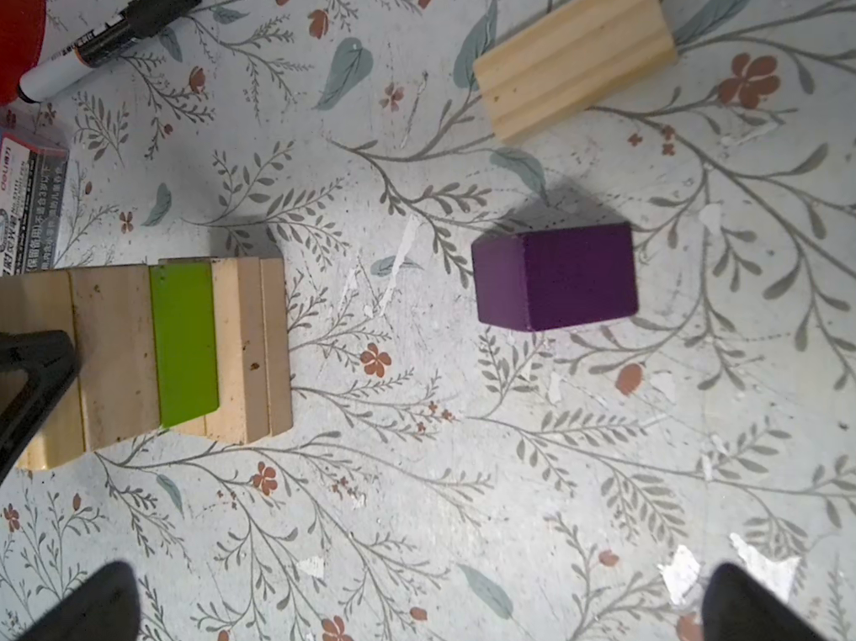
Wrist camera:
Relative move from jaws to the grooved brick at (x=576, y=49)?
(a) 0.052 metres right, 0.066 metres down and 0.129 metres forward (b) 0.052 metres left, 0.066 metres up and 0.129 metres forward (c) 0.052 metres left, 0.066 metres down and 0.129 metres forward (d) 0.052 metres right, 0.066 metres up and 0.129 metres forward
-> (d)
